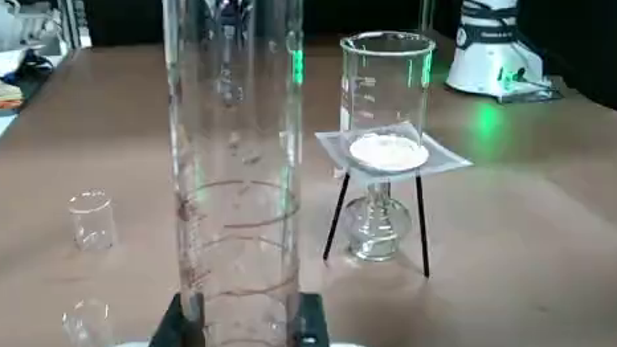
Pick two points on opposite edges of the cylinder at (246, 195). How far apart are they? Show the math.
True size ≈ 2.8 cm
Edges: (176, 195), (298, 195)
Size in pixels = 298 - 176 = 122 px
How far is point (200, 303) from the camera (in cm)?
12.5
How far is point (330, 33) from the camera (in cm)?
168.4
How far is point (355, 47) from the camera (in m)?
0.527
